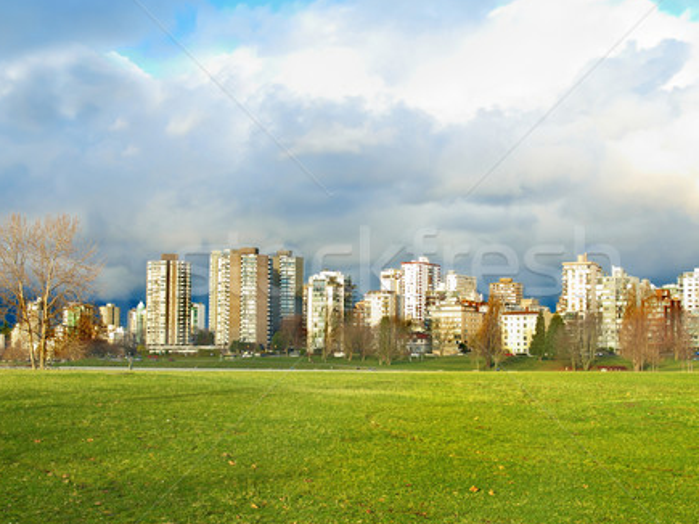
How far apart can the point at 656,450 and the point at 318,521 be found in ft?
35.1

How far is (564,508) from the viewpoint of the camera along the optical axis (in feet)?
41.9

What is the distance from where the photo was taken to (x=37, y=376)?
31564mm

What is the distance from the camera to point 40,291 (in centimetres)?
4458

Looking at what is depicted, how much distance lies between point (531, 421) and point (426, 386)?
12410mm

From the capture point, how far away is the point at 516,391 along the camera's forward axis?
30.6m

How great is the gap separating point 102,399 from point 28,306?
24226mm

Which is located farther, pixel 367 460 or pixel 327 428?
pixel 327 428

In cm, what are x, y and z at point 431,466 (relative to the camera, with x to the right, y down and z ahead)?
(183, 456, 1582)

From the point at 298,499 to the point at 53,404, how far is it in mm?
11558

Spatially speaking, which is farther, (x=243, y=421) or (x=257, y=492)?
(x=243, y=421)

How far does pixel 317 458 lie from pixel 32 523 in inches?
260

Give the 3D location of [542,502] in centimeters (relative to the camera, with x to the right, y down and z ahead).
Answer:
(362, 452, 1322)

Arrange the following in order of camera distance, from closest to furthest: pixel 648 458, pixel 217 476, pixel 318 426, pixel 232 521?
pixel 232 521, pixel 217 476, pixel 648 458, pixel 318 426

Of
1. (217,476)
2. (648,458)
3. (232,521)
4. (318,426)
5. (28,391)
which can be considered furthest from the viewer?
(28,391)

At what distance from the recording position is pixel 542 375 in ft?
151

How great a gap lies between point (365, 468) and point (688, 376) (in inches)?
1337

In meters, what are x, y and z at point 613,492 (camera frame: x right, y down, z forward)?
(5.27, 4.62, 13.98)

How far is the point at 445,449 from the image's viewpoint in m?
17.7

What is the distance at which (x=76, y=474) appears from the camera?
1411 cm

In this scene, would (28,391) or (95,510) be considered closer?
(95,510)

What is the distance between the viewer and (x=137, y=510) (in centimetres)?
1198

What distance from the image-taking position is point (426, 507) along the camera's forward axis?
12.7m
